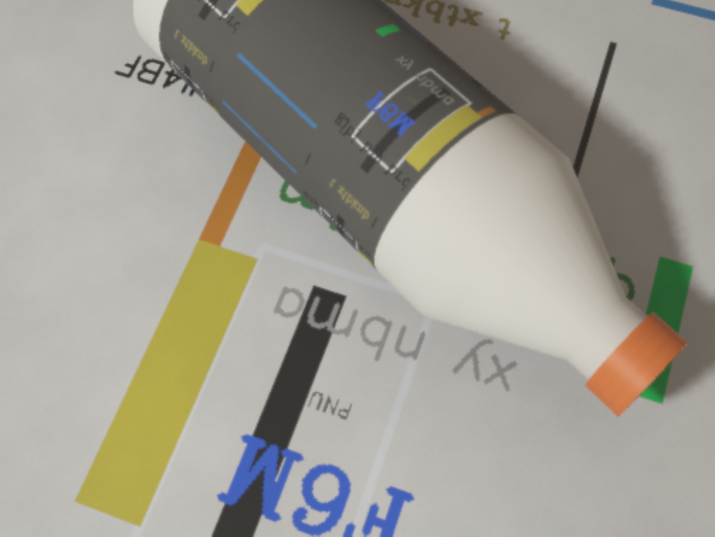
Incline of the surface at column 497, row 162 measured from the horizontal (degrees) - 9°
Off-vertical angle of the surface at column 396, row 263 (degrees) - 18°
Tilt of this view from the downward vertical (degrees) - 22°
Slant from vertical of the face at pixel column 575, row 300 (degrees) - 60°
